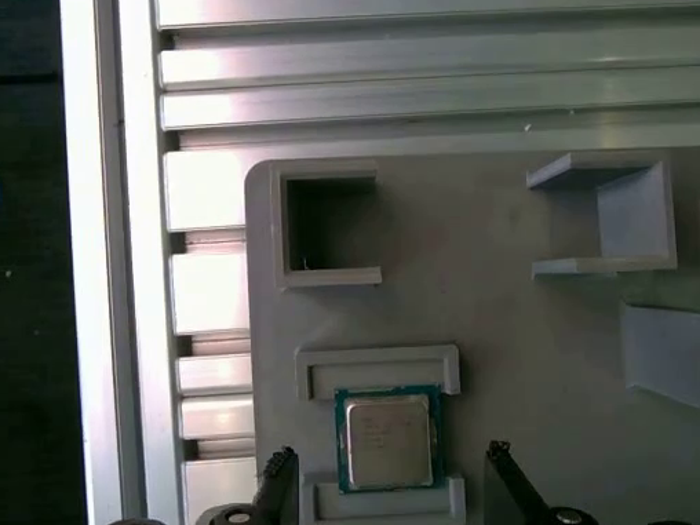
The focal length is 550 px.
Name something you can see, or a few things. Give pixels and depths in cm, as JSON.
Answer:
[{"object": "cpu", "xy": [387, 443], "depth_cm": 19.1}]

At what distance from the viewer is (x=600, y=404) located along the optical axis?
0.207 metres

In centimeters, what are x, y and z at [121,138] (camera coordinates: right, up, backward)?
(-9.0, 4.9, -21.5)

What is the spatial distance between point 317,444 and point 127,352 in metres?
0.082

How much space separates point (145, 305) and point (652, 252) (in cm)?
18.3

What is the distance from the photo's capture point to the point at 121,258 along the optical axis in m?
0.214

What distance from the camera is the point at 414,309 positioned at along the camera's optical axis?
0.206 meters

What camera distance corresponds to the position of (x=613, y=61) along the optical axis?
21.6cm

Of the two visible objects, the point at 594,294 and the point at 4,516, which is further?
the point at 4,516

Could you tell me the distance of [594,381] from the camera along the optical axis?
0.207 m

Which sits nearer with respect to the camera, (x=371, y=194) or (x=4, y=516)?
(x=371, y=194)

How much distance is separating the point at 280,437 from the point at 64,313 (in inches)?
39.60

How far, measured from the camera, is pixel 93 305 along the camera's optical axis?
0.211m

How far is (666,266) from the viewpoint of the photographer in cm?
16.8

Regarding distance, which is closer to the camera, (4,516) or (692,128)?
(692,128)

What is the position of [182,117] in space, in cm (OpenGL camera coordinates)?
(-6.5, 5.7, -21.3)

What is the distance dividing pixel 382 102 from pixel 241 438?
14.3cm

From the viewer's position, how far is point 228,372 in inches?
8.34
